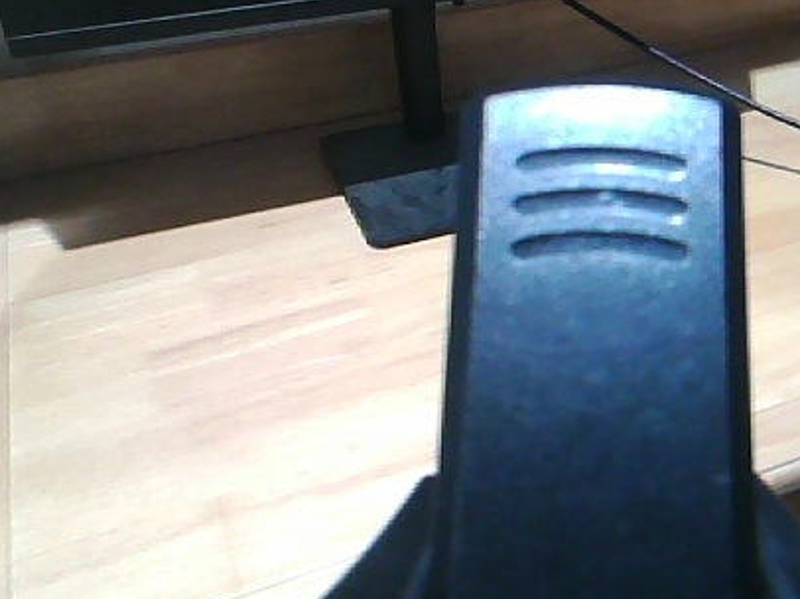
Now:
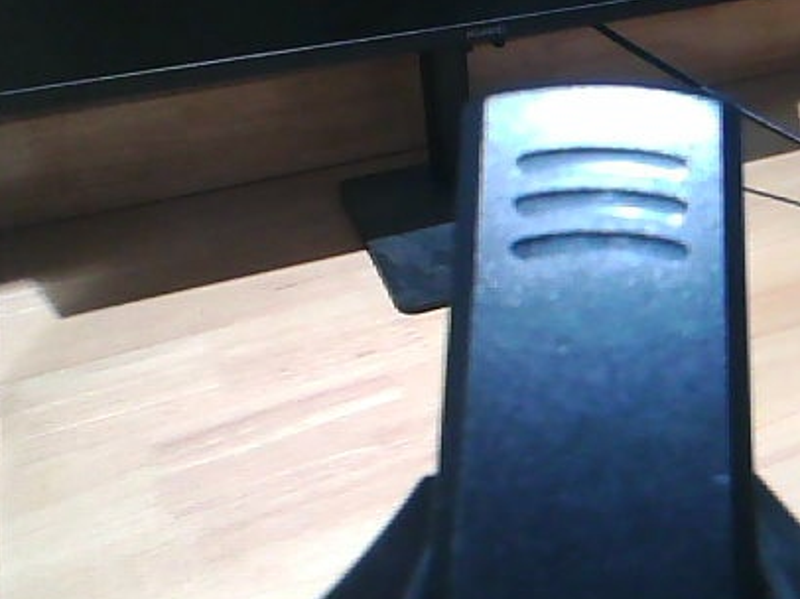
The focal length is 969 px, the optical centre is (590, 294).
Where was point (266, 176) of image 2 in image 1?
[253, 132]
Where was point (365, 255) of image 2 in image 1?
[341, 199]
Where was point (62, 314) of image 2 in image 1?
[65, 247]
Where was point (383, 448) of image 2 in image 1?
[350, 356]
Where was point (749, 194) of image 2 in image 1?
hidden
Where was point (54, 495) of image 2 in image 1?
[58, 392]
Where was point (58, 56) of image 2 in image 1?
[62, 5]
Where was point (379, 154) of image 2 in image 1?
[357, 114]
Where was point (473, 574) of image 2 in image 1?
on the gripper
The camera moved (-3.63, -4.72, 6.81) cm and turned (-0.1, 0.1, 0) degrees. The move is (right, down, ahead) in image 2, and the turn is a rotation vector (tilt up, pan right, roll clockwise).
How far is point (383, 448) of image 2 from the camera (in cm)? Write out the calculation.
Match in image 1: (350, 356)
Lens distortion: small
Corrected for the turn = (350, 356) rotated by (0.1, -0.1, 0) degrees = (348, 354)
Disparity in y = 354 − 448 = -94 px
Pixels from centre = 354 − 294 = 60 px
Depth = (focal length × move down − pixels from centre × move ahead) ÷ disparity = (969 × (-4.72) − 60 × 6.81) ÷ (-94) = (-4573.68 − 408.6) ÷ (-94) = -4982.28 ÷ (-94) = 53.0 cm
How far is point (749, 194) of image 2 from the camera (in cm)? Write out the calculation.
Match in image 1: hidden, so can't triangulate
Depth by eye ≈ 77.5 cm
